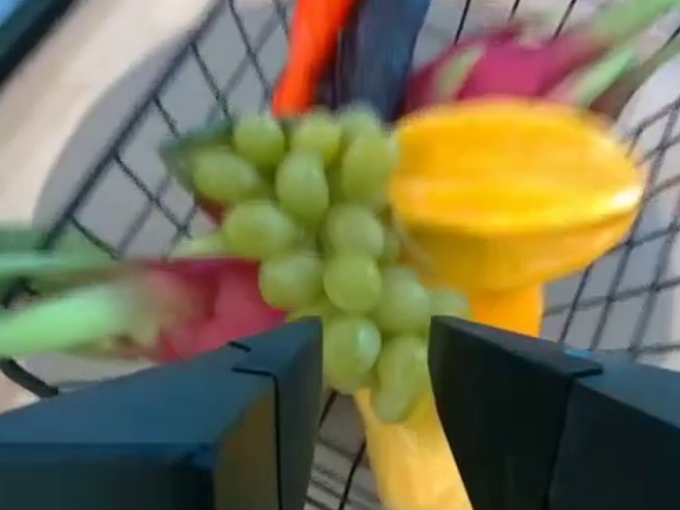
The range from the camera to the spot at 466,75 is 23.9 cm.
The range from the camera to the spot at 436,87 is 24.2 cm.
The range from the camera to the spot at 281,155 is 16.8 cm.
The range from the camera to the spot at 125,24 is 37.4 cm.
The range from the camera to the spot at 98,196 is 32.1 cm.
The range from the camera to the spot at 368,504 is 25.6 cm.
